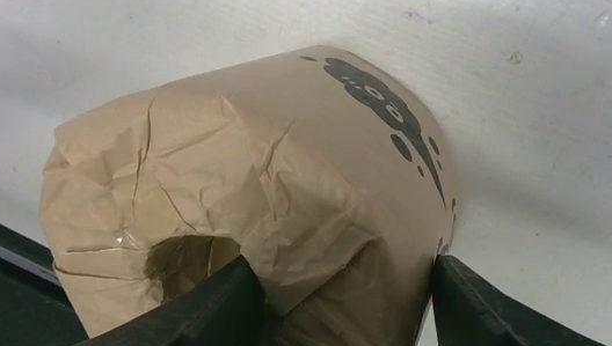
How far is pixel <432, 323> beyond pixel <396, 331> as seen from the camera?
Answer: 4.7 in
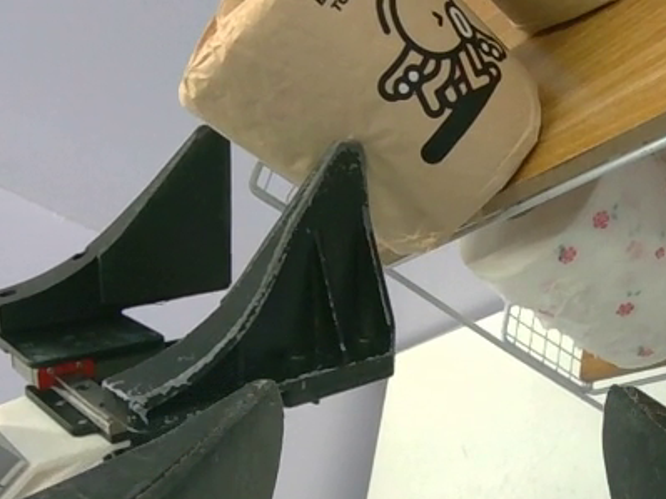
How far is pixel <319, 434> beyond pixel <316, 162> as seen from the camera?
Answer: 30.8 in
